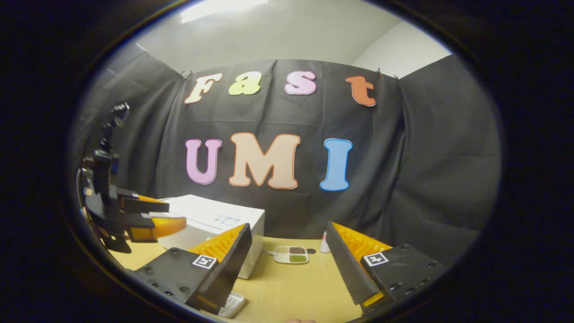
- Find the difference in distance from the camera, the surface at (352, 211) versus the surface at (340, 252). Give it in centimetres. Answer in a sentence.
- The extra depth of the surface at (352, 211) over the surface at (340, 252) is 62.7 cm.
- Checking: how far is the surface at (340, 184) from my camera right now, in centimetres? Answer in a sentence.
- From where the picture was taken, the surface at (340, 184) is about 72.4 cm away.
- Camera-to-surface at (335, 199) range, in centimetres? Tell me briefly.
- The depth of the surface at (335, 199) is 73.0 cm.
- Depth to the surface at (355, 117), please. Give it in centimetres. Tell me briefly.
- The surface at (355, 117) sits 70.5 cm from the camera.
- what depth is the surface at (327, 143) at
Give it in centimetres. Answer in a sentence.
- In camera coordinates, the surface at (327, 143) has a depth of 72.3 cm.
